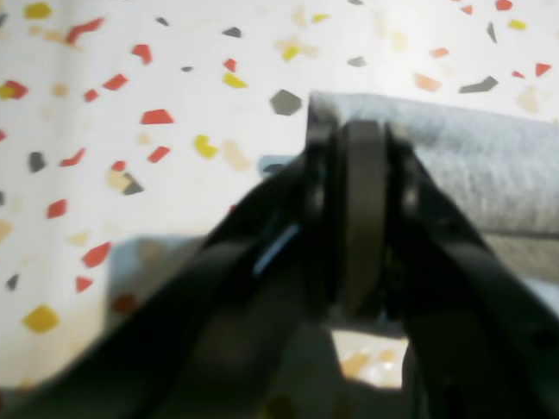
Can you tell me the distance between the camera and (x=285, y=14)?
213 mm

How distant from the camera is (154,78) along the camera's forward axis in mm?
209

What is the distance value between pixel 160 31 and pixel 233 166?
0.08 meters

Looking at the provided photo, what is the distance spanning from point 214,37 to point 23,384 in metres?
0.15

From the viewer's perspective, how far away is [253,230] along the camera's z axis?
0.289 feet

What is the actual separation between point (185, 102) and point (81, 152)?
0.147 ft

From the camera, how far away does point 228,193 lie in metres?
0.19

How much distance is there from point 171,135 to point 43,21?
0.09m

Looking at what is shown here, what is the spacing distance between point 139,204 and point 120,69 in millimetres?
64

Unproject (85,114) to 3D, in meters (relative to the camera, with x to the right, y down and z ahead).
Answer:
(-0.078, -0.039, 0.206)

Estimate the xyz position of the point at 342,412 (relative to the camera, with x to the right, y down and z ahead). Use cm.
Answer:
(2.2, 6.7, 15.7)

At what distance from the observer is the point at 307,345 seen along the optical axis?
16.4 cm

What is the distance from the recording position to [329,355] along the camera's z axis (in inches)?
6.40

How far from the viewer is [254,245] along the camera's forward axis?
0.275 feet

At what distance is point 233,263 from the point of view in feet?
0.26

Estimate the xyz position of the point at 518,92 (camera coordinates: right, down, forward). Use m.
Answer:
(0.103, -0.051, 0.187)

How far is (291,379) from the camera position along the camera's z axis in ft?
0.53

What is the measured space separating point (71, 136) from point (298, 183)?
140 millimetres
